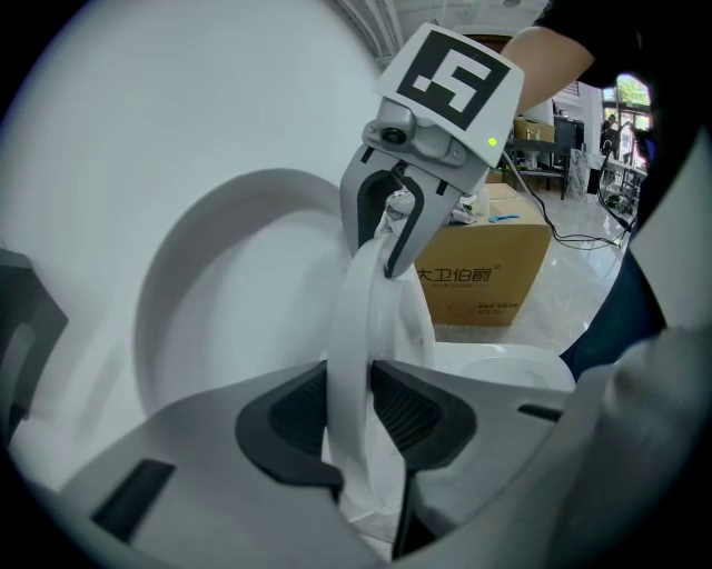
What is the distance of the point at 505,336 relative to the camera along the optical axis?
764mm

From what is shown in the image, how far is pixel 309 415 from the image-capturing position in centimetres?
6.5

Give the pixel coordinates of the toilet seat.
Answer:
(368,316)

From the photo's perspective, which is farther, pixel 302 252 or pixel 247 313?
pixel 302 252

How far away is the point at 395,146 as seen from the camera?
10.8 centimetres

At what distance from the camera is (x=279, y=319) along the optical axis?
0.464 ft

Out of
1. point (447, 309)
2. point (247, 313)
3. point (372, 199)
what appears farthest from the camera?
point (447, 309)

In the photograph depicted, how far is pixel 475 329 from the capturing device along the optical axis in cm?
86.6

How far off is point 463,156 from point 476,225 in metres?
0.594

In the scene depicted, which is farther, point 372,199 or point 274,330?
point 372,199

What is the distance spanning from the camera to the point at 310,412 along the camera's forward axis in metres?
0.066

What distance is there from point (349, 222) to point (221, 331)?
0.139m

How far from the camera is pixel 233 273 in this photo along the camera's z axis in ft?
0.357

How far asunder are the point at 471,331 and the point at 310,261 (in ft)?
3.495

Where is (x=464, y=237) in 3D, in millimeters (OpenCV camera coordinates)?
(430, -176, 575)

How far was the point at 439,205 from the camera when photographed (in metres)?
0.119

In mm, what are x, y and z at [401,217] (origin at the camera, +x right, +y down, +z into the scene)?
(198, -275, 669)
